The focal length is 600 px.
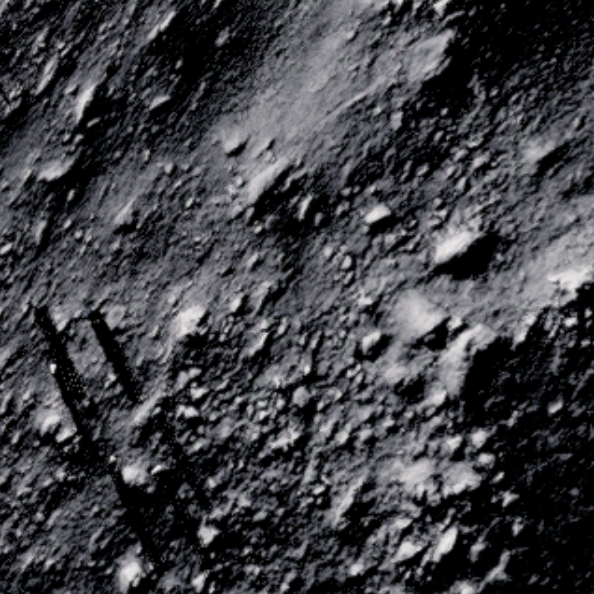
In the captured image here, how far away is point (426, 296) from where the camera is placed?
3.58ft

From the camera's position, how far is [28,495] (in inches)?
61.1

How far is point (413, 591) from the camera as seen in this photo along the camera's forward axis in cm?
95

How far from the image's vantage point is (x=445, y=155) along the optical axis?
3.80ft

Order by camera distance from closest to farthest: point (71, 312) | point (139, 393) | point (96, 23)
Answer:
point (139, 393) → point (71, 312) → point (96, 23)

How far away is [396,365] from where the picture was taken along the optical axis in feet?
3.55

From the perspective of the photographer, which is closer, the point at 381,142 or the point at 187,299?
the point at 381,142

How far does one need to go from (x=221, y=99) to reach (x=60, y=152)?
0.71 metres

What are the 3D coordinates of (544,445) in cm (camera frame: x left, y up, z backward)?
(-38, -22, -90)

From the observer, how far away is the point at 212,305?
1394 mm

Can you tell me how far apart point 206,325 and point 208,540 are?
454 mm

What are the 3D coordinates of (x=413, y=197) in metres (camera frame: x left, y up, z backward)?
(-0.23, 0.20, -1.17)

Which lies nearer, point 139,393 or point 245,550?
point 245,550

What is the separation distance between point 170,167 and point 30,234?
618 millimetres

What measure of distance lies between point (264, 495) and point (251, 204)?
2.16 feet

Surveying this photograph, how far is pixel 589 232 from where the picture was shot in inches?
37.7

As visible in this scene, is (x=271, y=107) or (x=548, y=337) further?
(x=271, y=107)

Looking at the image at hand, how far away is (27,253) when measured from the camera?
193 cm

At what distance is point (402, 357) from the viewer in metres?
1.08

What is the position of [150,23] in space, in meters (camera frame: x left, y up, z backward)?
(0.48, 0.90, -1.96)

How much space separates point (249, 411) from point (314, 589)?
355 millimetres

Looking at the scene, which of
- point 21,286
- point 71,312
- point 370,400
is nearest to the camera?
point 370,400

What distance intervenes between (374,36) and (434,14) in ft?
0.48
